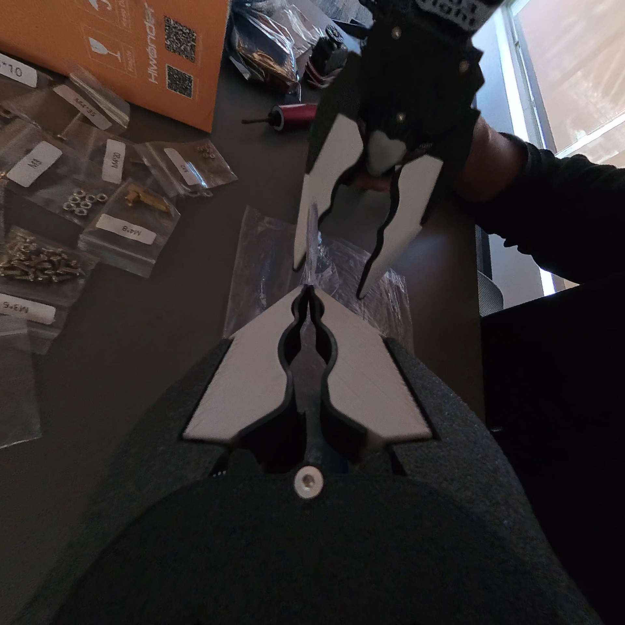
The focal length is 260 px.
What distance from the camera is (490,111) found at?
8.119ft

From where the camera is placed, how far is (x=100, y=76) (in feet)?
0.573

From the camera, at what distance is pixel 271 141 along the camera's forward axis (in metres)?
0.248

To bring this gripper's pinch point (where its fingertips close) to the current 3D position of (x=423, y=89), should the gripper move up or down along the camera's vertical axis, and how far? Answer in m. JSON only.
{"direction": "up", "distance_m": 0.119}

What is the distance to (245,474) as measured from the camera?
0.053m

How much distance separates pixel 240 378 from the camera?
79 mm

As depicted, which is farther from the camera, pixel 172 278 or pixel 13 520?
pixel 172 278

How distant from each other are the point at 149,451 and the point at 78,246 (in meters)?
0.151

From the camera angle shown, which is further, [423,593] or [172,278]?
[172,278]

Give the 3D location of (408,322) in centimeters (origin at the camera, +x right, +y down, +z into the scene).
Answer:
(9.6, 1.0, 26.2)

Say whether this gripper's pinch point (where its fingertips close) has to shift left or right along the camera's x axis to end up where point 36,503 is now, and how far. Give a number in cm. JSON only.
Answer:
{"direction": "left", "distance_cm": 12.3}

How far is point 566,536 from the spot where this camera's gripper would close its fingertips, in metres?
0.306

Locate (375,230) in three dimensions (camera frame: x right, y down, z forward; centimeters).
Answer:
(6.7, -8.7, 28.0)

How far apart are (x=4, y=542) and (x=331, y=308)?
168 millimetres

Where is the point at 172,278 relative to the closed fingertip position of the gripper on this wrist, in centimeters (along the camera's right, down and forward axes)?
(-9.2, -0.8, 1.8)

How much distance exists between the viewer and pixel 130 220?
16.7 cm

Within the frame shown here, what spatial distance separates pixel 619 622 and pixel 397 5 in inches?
93.38

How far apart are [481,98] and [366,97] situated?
360.4cm

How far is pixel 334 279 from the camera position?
234mm

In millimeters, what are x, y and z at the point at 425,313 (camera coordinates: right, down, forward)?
(121, 1, 279)

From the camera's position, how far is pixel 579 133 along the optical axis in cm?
173.2

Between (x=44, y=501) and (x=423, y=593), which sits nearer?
(x=423, y=593)

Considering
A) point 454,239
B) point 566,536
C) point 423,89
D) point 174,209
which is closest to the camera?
point 423,89

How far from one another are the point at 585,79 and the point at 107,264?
122.03 inches

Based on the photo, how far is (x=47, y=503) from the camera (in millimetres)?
118

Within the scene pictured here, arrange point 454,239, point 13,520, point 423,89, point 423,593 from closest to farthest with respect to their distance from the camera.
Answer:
point 423,593, point 13,520, point 423,89, point 454,239

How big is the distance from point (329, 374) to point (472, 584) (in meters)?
0.050
